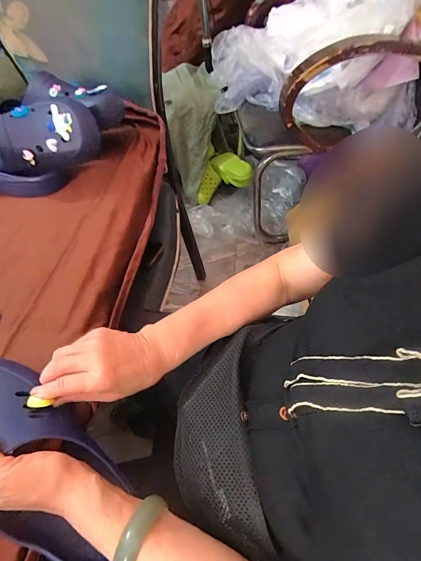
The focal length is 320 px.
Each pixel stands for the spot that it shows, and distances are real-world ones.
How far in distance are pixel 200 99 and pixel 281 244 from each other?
26.40 inches

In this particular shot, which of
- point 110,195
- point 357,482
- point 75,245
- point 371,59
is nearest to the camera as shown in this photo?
point 357,482

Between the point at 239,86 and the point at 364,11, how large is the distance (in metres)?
0.367

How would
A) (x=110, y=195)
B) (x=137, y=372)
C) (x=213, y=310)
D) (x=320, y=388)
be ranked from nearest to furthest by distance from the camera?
(x=320, y=388), (x=137, y=372), (x=213, y=310), (x=110, y=195)

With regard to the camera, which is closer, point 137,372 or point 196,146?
point 137,372

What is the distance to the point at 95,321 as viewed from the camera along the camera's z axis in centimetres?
44.6

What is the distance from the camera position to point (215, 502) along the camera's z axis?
0.280 m

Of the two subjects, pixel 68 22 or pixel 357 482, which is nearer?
pixel 357 482

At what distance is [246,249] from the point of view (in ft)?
4.374

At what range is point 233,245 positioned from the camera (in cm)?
135.5

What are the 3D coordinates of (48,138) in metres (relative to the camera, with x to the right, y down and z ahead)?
(-0.263, -0.226, 0.562)

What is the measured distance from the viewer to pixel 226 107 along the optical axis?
1129 millimetres

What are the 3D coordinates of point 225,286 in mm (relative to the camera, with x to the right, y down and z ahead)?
(21, 11, 416)

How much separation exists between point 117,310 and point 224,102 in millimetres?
927

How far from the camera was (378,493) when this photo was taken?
0.170m

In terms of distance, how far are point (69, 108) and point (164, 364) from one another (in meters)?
0.449

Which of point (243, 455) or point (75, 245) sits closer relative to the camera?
point (243, 455)

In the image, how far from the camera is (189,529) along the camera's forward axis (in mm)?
270

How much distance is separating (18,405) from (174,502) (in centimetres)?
27.2

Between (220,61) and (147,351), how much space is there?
105.0 centimetres

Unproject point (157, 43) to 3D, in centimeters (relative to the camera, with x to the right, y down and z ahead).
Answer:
(-11.4, -51.6, 77.1)

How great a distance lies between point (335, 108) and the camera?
933 millimetres

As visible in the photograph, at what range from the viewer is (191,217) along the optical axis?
151.3cm
